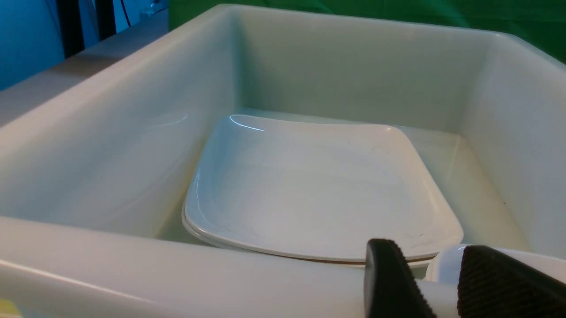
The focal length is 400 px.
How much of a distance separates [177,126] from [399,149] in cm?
25.1

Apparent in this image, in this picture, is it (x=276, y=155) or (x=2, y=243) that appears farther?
(x=276, y=155)

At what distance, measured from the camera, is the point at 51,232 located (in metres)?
0.141

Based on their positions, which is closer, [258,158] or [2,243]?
[2,243]

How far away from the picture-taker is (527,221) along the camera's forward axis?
38.6 centimetres

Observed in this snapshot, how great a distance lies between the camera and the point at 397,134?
0.487 m

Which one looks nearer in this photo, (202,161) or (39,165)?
(39,165)

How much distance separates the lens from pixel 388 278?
90 mm

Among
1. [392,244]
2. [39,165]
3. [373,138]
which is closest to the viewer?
[392,244]

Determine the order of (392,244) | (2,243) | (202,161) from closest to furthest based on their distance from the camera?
(392,244)
(2,243)
(202,161)

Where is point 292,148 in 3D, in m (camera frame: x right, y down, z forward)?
(0.009, -0.018, 0.467)

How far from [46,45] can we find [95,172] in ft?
3.242

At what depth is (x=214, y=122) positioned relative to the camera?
1.615ft

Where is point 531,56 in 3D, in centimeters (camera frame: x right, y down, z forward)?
(27.5, -12.1, 44.8)

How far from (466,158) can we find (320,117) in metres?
0.210

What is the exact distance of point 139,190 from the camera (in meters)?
0.309

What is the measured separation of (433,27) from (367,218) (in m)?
0.310

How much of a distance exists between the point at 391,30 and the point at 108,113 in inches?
15.85

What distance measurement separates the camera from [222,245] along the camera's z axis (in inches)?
12.29

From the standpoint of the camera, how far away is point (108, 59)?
73.6 cm

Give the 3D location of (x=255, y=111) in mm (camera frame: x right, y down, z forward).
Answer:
(-45, -80, 609)

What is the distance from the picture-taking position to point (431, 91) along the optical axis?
560 mm

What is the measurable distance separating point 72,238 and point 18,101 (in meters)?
0.521
